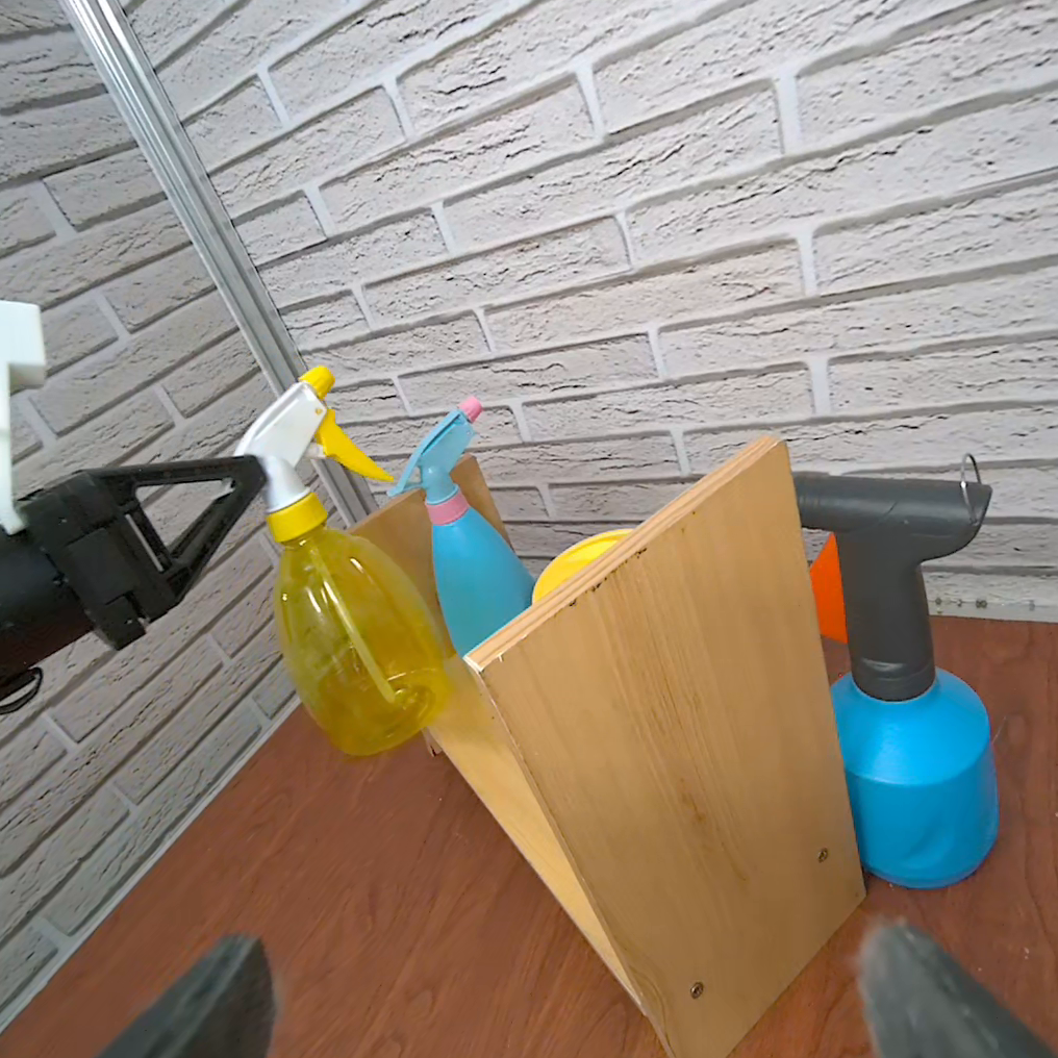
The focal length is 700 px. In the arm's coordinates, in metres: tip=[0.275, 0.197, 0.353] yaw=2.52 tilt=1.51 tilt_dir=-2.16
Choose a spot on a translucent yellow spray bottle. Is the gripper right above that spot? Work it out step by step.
Translucent yellow spray bottle: at (363, 647)
Where the gripper would land: below the picture
Error right in the picture ≈ -0.158 m
Error up in the picture ≈ 0.256 m
Picture right, in the arm's axes = (cos(yaw), sin(yaw)) = (cos(2.52), sin(2.52)) = (-0.813, 0.582)
Picture up, in the arm's axes = (-sin(yaw), cos(yaw)) = (-0.582, -0.813)
Move = error right * picture right + error up * picture up = -0.158 * (-0.813, 0.582) + 0.256 * (-0.582, -0.813) = (-0.021, -0.300) m
Target = tip + move = (0.275, 0.197) + (-0.021, -0.300) = (0.254, -0.103) m
Length of the move = sqrt((-0.021)^2 + (-0.300)^2) = 0.301 m
Lined up (within 0.02 m)? 0.301 >= 0.02, so no
